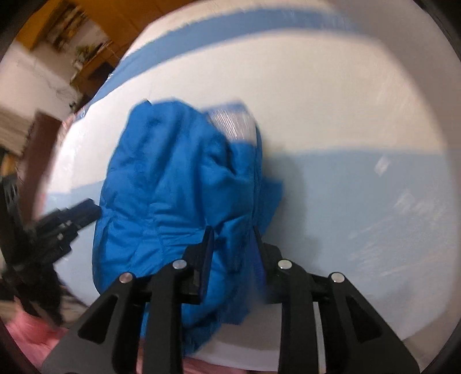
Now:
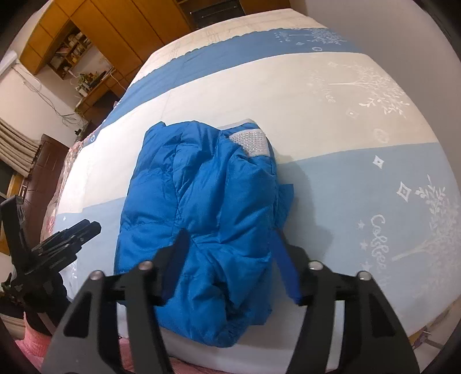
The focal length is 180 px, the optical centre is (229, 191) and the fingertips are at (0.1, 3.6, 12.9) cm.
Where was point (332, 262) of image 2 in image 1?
[318, 270]
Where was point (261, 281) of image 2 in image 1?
[238, 282]
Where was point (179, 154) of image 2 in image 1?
[155, 142]
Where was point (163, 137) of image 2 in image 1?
[143, 119]
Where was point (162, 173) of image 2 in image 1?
[136, 161]
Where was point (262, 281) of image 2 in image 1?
[240, 282]
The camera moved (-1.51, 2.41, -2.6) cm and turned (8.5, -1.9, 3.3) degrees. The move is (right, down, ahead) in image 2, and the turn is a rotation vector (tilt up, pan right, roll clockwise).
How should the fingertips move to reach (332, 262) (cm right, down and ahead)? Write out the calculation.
In image 1: (318, 270)
Lens distortion: noticeable, but triangulation still works here
Corrected for the turn = (318, 270) rotated by (-8.5, 1.9, -3.3) degrees = (339, 300)
Parallax in y = 300 - 262 = 38 px
Pixels from centre = 300 - 191 = 109 px
Depth = (focal length * move down - pixels from centre * move ahead) / parallax = (180 * 2.41 - 109 * (-2.6)) / 38 = (433.8 - (-283.4)) / 38 = 717.2 / 38 = 18.9 cm
Right of the camera ≈ 13.1 cm
Down from the camera ≈ 9.0 cm
From the fingertips = (right, down, depth) - fingertips = (13.1, 9.0, 18.9) - (0.1, 3.6, 12.9) = (13.0, 5.4, 6.0) cm
Would closing now pinch that exact spot? no
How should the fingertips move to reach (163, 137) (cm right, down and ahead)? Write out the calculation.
In image 1: (143, 119)
Lens distortion: too large to triangulate
Estimated depth ≈ 23.9 cm
Right of the camera ≈ -9.5 cm
Down from the camera ≈ -7.8 cm
From the fingertips = (right, down, depth) - fingertips = (-9.5, -7.8, 23.9) - (0.1, 3.6, 12.9) = (-9.6, -11.4, 11.0) cm
Would closing now pinch that exact spot? no
